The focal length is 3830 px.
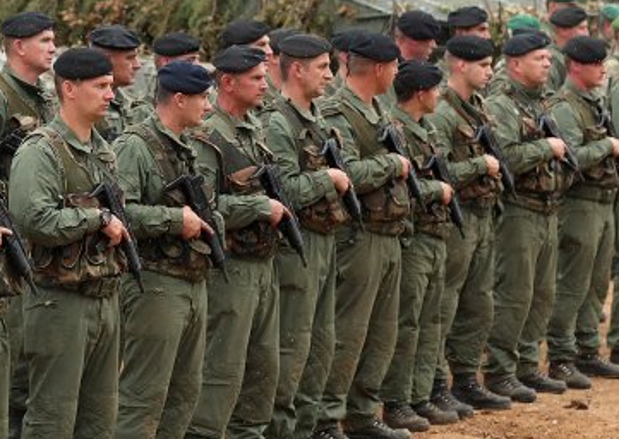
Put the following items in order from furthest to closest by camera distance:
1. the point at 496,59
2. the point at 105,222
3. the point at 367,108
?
1. the point at 496,59
2. the point at 367,108
3. the point at 105,222

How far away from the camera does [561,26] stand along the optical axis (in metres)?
24.1

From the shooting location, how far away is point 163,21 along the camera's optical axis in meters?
28.0

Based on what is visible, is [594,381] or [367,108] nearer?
[367,108]

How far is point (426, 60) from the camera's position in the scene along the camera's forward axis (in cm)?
1971

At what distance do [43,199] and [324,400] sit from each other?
394 centimetres

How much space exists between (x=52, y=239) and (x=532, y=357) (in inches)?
277

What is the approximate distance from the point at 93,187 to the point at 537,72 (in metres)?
6.38

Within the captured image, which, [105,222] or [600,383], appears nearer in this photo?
[105,222]

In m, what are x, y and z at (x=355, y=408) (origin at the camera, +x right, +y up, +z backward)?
(0.21, -0.88, -17.86)

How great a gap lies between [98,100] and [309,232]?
2.67m

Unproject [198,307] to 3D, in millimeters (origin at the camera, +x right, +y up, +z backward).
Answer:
(-431, -342, -14831)

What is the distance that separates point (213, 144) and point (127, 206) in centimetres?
126

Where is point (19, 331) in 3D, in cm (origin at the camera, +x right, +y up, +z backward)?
(-117, -46, -1553)

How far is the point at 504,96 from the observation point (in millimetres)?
19849

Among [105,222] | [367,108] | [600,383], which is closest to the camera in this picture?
[105,222]

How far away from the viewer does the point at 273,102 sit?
664 inches

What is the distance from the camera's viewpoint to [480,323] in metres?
19.4

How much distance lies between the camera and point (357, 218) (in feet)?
55.2

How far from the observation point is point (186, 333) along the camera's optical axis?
14901 millimetres

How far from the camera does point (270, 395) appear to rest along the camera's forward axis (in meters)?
16.1

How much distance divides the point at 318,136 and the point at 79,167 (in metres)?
2.83

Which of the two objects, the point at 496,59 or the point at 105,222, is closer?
the point at 105,222
